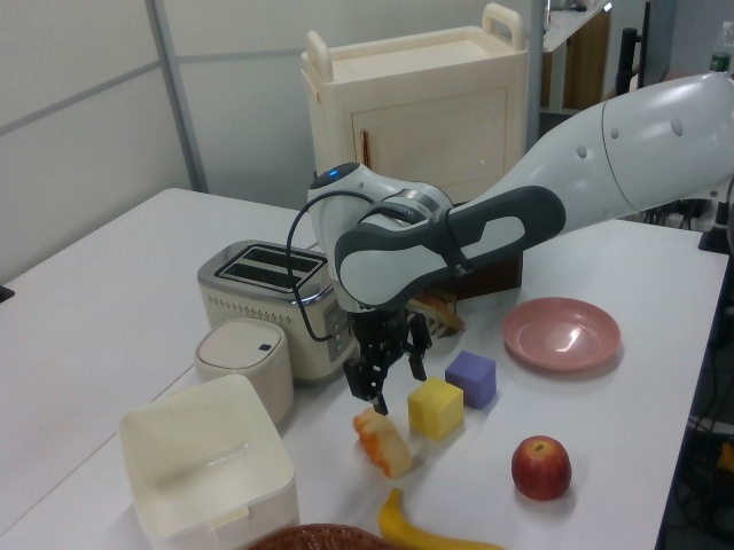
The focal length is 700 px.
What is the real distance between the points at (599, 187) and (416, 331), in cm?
41.9
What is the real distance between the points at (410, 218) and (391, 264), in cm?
7.1
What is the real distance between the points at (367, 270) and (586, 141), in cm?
24.9
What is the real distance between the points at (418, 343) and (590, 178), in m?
0.44
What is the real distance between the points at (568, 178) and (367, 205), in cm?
25.9
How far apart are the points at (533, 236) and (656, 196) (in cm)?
11.3
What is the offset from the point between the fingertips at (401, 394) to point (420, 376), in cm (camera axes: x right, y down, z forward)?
2.7, -2.4, 1.4
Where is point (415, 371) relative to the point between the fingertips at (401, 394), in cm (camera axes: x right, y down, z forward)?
2.1, -3.1, 1.7
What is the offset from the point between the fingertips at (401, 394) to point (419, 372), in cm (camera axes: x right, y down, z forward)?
2.6, -3.0, 1.2
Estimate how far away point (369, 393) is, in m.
0.94
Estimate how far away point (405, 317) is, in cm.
93.2
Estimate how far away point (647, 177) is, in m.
0.62
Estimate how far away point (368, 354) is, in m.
0.93
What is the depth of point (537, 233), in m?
0.66
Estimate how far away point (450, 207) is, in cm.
81.7
